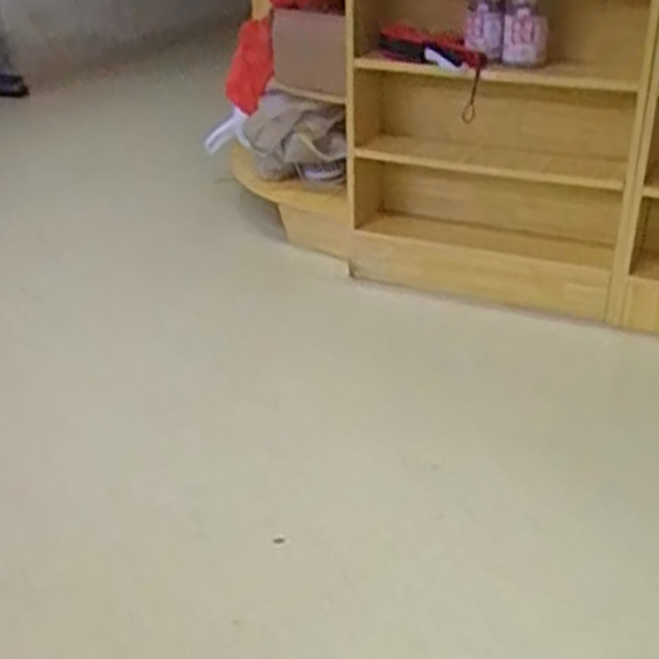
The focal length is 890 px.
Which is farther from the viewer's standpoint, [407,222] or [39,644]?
[407,222]

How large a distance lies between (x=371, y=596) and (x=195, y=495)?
0.552 metres

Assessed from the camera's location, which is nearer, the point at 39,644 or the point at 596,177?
the point at 39,644

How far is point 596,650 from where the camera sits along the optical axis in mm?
1047

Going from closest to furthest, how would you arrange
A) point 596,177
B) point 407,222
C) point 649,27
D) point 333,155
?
point 649,27 → point 596,177 → point 407,222 → point 333,155

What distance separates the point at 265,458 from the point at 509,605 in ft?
2.228

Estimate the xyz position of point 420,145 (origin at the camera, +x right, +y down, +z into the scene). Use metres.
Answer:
(0.193, -0.388, 1.881)

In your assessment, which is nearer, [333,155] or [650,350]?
[650,350]

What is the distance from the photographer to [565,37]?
1.654 meters

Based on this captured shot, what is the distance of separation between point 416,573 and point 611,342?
722 mm

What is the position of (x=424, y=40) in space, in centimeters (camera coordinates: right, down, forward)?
(19.7, -59.5, 185.0)

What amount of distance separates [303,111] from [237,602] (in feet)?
4.595

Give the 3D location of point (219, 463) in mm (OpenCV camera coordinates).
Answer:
(-204, 250, 1661)

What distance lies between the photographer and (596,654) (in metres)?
1.041

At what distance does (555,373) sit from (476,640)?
70.1 centimetres

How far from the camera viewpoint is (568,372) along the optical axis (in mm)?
1650

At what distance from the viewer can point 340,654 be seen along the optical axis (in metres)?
1.055

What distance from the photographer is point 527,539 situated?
4.171ft

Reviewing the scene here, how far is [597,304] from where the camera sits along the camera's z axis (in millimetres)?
1768

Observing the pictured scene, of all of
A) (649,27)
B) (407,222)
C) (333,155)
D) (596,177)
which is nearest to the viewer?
(649,27)

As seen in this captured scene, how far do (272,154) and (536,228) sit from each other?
940 mm

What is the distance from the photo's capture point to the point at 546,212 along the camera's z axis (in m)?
1.794

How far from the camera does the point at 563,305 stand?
1.786 meters
